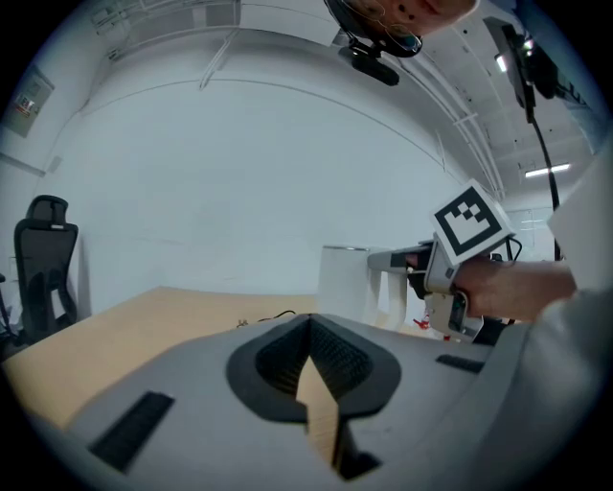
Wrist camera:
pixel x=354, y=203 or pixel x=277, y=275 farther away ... Pixel x=354, y=203
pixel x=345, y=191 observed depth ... 82.1 cm
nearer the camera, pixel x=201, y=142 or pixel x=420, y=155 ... Pixel x=201, y=142
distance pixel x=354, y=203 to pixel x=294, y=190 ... 37.6 cm
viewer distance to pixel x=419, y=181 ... 106.5 cm
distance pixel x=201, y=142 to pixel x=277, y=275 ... 82.2 cm
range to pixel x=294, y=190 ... 72.7 cm
